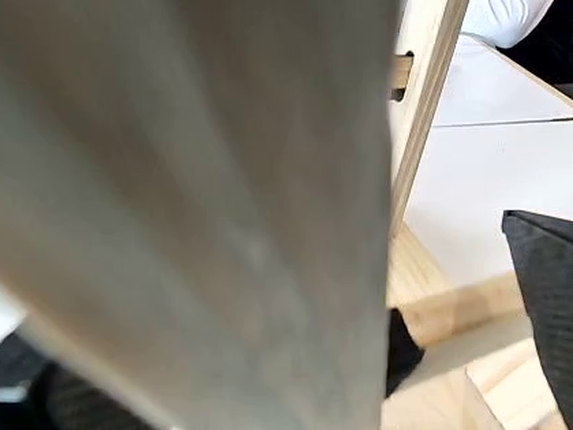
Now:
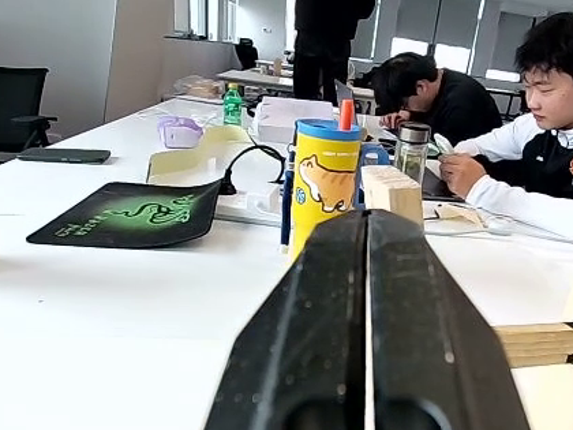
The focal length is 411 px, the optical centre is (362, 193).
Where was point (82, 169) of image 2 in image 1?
out of view
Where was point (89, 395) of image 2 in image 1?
out of view
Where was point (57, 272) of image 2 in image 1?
out of view
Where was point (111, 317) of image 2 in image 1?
out of view
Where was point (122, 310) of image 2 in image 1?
out of view
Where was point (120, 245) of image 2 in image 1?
out of view
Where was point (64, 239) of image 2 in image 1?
out of view
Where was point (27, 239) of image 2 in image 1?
out of view
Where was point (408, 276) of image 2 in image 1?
on the gripper
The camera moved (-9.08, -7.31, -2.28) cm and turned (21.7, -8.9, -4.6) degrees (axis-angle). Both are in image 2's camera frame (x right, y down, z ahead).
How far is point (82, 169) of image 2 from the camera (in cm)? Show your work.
Match in image 1: out of view, so can't triangulate
Depth ~ 83.8 cm
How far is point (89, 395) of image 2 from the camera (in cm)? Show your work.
Match in image 1: out of view, so can't triangulate
Depth ~ 33.7 cm
